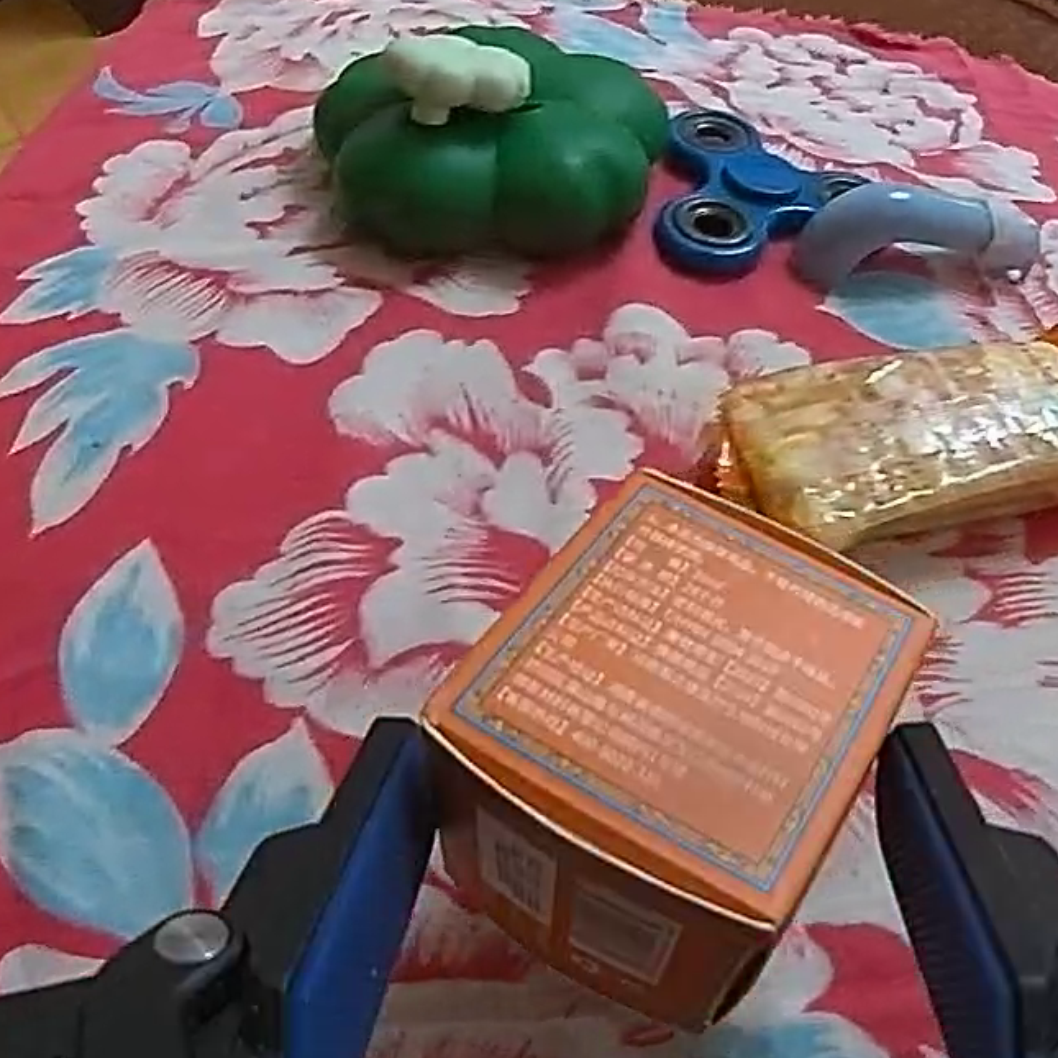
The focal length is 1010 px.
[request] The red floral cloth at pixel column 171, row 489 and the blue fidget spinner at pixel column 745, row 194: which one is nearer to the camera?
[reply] red floral cloth
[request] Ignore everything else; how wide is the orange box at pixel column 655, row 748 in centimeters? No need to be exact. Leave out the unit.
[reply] 4
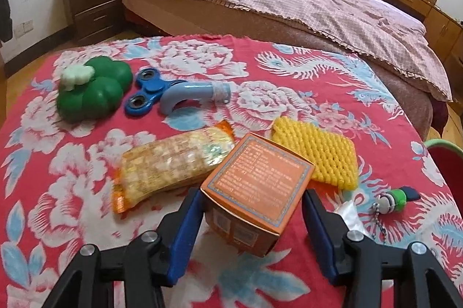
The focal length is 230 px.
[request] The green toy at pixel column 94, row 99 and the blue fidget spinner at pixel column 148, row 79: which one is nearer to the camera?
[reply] green toy
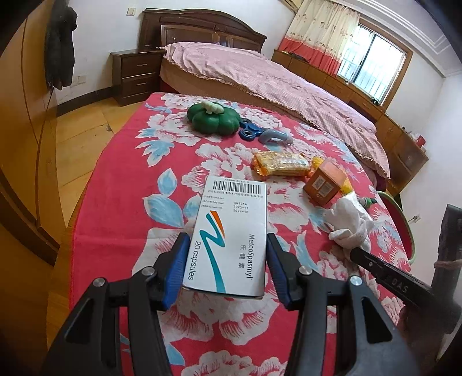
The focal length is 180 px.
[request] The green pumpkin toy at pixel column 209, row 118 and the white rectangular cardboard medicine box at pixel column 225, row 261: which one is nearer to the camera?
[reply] white rectangular cardboard medicine box
